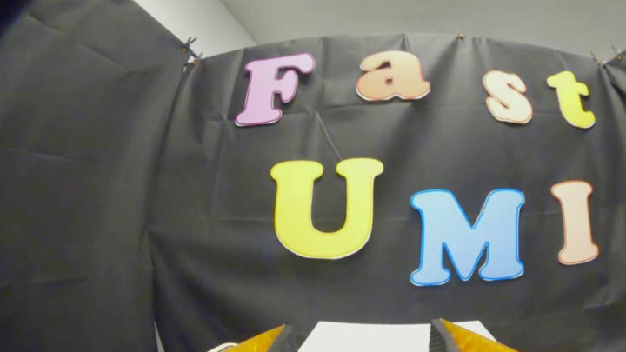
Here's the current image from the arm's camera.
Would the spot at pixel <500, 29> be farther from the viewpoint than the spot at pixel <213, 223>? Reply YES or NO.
YES
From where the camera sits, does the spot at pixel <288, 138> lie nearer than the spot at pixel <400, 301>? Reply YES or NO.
NO
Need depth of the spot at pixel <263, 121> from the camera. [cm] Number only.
96.3
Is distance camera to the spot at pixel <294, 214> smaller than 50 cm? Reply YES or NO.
NO
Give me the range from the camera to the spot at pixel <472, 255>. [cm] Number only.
65.1
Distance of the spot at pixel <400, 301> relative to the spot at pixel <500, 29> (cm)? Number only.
251.8
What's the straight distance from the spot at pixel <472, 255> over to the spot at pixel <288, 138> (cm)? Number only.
70.2
